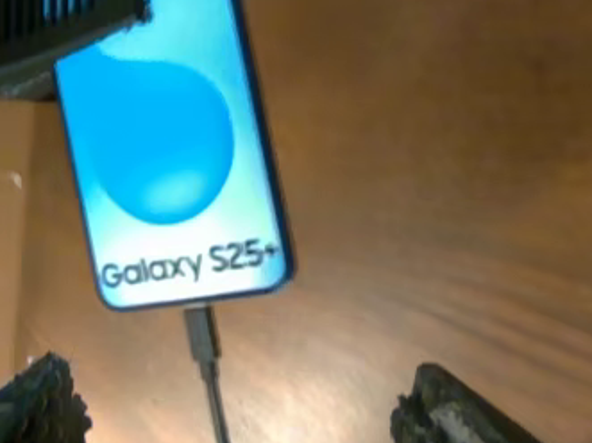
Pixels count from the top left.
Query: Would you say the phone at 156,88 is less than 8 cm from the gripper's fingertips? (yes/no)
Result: No.
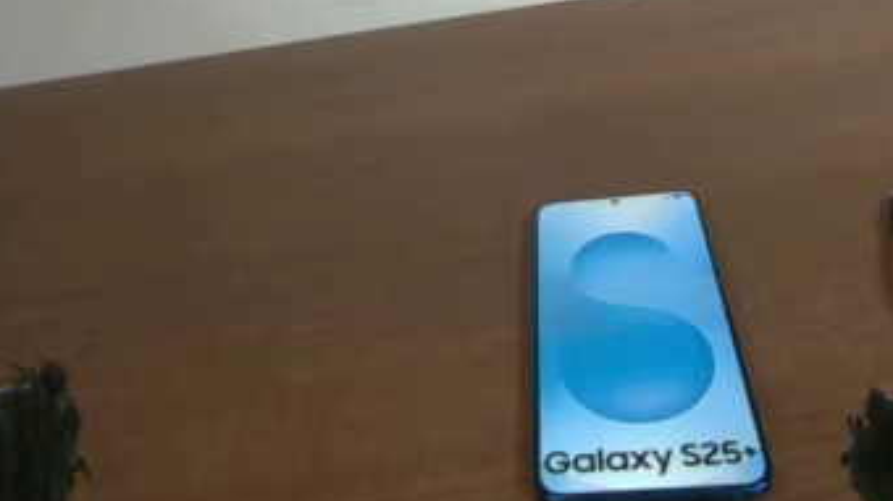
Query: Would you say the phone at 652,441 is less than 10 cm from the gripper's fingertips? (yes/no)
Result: No.
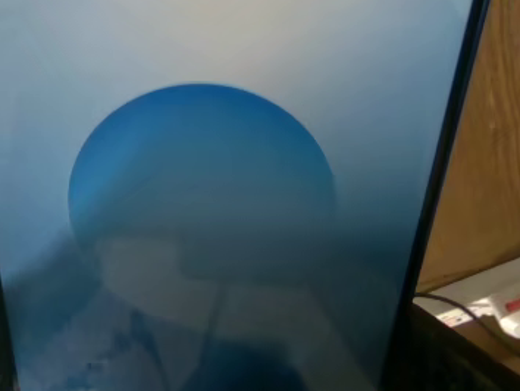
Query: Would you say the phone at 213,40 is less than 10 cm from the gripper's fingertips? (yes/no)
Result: Yes.
